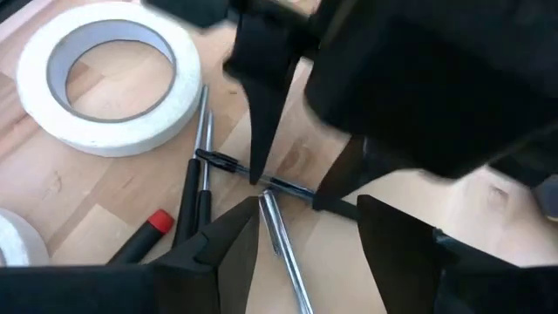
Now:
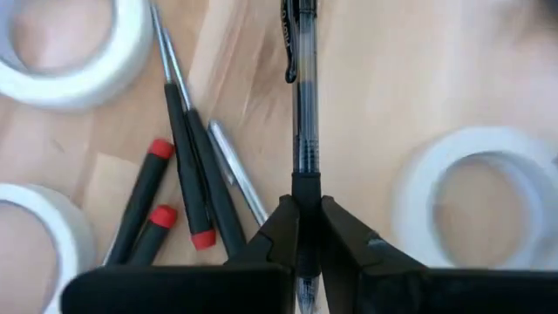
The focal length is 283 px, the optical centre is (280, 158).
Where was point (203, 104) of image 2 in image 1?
[217, 187]
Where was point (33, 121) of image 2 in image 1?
[48, 152]
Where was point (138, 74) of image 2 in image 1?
[167, 141]
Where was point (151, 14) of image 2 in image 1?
[200, 99]
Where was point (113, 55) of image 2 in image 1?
[154, 121]
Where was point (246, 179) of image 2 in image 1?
hidden
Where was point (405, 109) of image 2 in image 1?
hidden
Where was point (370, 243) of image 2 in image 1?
on the gripper
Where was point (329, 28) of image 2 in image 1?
hidden
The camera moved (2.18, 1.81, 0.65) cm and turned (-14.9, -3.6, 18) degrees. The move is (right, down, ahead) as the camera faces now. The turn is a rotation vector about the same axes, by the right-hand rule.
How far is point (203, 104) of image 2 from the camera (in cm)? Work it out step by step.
In image 1: (217, 187)
Lens distortion: small
Corrected for the turn = (217, 187) rotated by (14.9, 3.6, -18) degrees = (236, 129)
Disparity in x = 236 − 203 = 33 px
Pixels from centre = 236 − 280 = -44 px
Depth = (focal length × move right − pixels from centre × move ahead) ÷ disparity = (283 × 2.18 − (-44) × 0.65) ÷ 33 = (616.94 − (-28.6)) ÷ 33 = 645.54 ÷ 33 = 19.6 cm
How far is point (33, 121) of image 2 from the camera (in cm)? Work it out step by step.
In image 1: (48, 152)
Lens distortion: small
Corrected for the turn = (48, 152) rotated by (14.9, 3.6, -18) degrees = (73, 148)
Disparity in x = 73 − 33 = 40 px
Pixels from centre = 73 − 280 = -207 px
Depth = (focal length × move right − pixels from centre × move ahead) ÷ disparity = (283 × 2.18 − (-207) × 0.65) ÷ 40 = (616.94 − (-134.55)) ÷ 40 = 751.49 ÷ 40 = 18.8 cm
